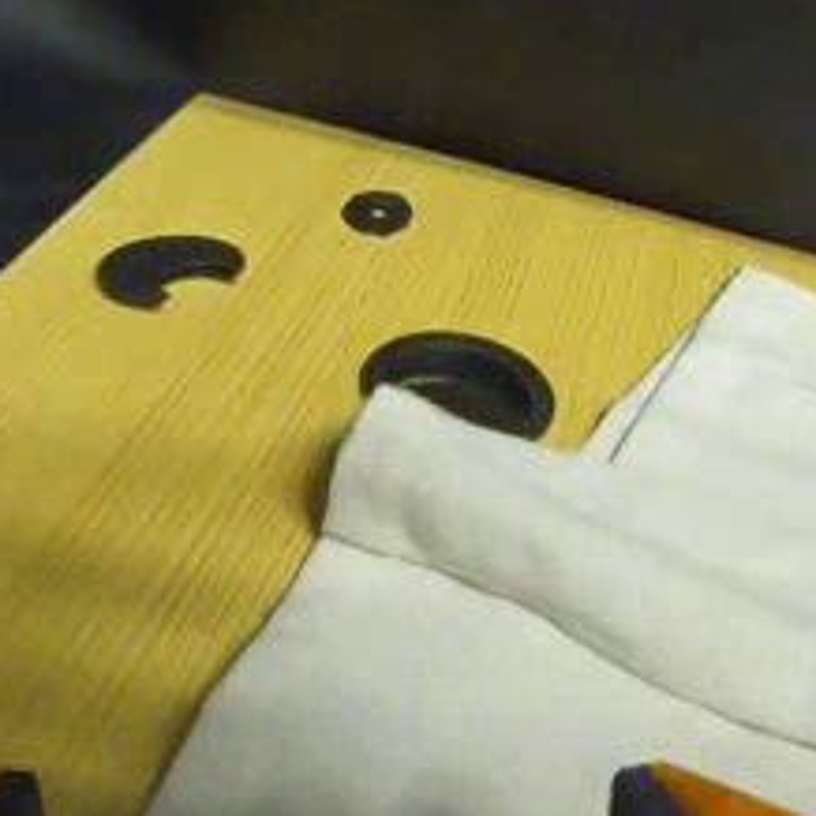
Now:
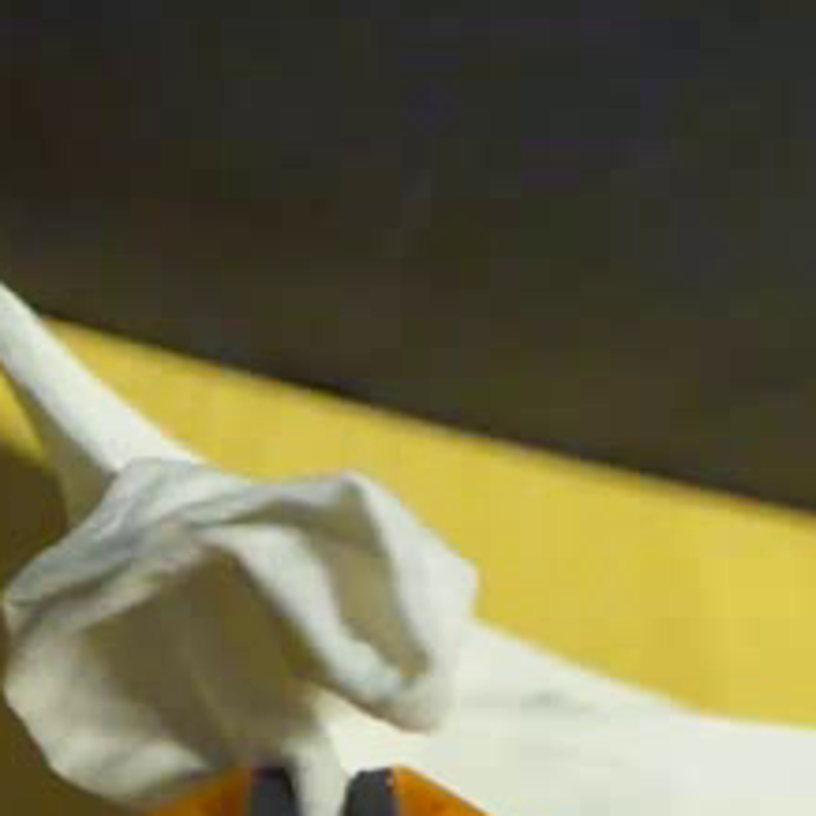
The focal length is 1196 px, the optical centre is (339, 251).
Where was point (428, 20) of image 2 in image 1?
out of view
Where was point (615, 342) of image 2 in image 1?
out of view
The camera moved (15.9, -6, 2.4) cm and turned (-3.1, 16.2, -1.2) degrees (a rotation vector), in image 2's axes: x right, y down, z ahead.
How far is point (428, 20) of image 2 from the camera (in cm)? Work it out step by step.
Same point in image 1: out of view, so can't triangulate
Estimated depth ≈ 27.9 cm
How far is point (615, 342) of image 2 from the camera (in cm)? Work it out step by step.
Same point in image 1: out of view, so can't triangulate
Estimated depth ≈ 37.3 cm
